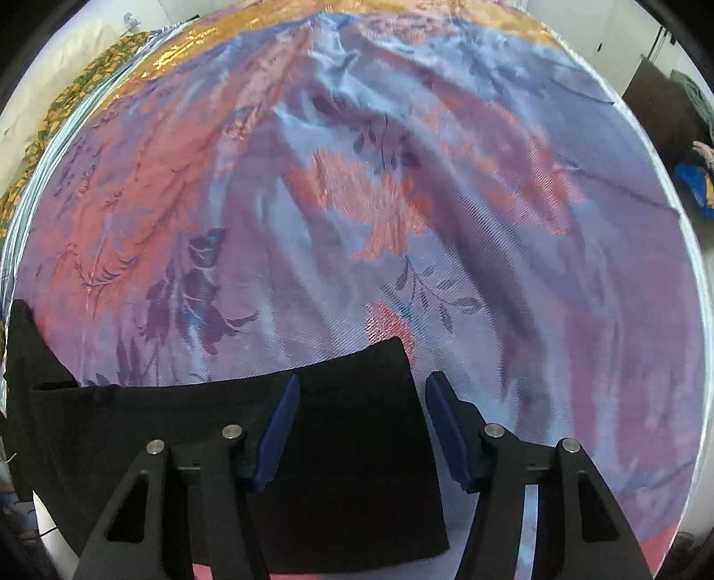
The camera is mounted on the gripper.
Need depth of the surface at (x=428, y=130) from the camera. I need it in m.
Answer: 0.171 m.
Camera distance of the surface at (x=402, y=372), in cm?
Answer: 13.6 cm.
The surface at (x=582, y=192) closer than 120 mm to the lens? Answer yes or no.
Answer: No
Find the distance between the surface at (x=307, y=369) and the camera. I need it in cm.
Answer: It's about 14.1 cm away.
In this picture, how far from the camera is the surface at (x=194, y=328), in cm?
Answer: Depth: 16.4 cm.
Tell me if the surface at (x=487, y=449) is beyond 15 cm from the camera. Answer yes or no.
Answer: No
